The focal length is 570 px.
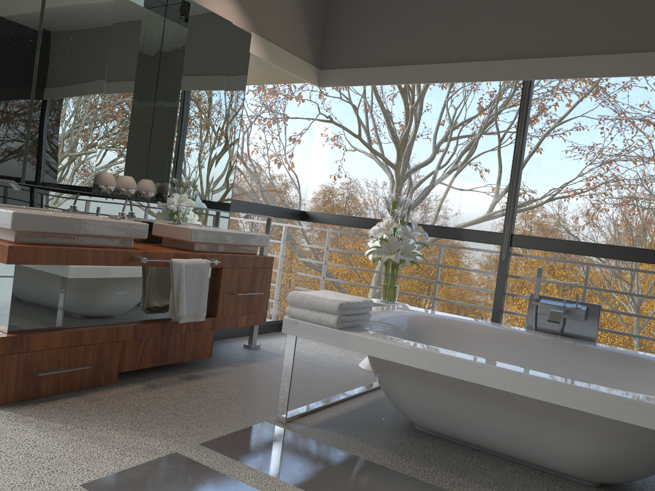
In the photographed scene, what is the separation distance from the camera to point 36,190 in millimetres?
2991

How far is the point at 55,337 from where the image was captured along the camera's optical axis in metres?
2.67

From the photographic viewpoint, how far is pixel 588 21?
12.6ft

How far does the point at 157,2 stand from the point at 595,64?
2946 mm

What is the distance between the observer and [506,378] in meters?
2.17

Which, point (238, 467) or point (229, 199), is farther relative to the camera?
point (229, 199)

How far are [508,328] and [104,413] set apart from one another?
87.8 inches

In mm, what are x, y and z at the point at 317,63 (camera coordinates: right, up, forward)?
(-87, 1542, 4960)

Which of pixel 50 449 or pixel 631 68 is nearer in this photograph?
pixel 50 449

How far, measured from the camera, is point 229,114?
411 centimetres

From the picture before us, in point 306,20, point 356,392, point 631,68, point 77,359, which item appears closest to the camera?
point 77,359

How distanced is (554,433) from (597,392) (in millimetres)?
406

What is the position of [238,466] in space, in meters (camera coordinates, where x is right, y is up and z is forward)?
(-0.34, -0.87, 2.19)

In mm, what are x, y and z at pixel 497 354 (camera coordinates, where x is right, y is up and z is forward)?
(984, -665, 3286)

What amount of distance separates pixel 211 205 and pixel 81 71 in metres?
1.28

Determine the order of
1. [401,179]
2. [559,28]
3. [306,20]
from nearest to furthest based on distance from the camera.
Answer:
1. [559,28]
2. [306,20]
3. [401,179]

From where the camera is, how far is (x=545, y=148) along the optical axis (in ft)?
19.1

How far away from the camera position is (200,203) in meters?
3.96

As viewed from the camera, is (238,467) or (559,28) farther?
(559,28)

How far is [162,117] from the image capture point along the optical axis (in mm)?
3770

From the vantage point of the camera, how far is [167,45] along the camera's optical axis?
149 inches

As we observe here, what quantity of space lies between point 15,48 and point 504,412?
2884mm

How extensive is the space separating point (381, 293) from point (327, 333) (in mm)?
1490
